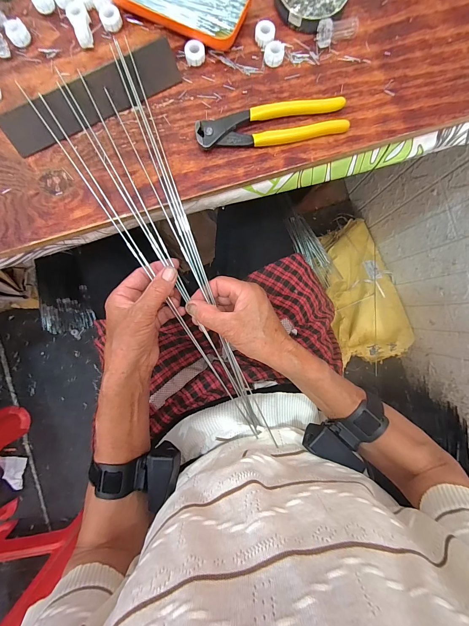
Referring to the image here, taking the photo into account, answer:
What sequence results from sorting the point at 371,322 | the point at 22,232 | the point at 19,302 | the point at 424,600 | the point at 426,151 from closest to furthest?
the point at 424,600 < the point at 22,232 < the point at 426,151 < the point at 371,322 < the point at 19,302

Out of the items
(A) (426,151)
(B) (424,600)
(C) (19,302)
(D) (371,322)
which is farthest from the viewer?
(C) (19,302)

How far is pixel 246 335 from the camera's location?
11.69 inches

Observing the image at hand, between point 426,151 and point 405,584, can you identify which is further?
point 426,151

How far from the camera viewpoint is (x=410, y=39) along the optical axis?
319 millimetres

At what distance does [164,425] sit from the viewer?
410 millimetres

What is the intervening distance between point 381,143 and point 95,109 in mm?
319

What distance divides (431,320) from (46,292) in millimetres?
1240

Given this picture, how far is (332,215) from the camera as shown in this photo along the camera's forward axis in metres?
1.07

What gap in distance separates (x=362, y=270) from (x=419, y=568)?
0.90m

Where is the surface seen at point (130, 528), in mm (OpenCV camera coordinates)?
(-115, 237, 306)

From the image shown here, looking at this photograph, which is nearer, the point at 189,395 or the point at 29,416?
the point at 189,395

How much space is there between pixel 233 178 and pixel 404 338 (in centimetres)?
84.1

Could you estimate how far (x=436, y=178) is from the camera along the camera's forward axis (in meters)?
0.68

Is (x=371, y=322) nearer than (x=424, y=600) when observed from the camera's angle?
No

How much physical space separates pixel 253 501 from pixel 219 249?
390 mm

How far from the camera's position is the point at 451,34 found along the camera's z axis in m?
0.32

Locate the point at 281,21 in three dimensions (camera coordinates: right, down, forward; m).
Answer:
(0.053, -0.328, 0.313)

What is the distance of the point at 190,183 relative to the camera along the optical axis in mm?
312

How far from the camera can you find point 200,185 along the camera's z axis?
31.2 centimetres

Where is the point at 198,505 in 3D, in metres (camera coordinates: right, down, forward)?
(-0.033, 0.172, 0.248)

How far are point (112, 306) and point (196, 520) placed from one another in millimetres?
221

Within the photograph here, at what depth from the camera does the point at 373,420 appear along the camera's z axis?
29.9 cm
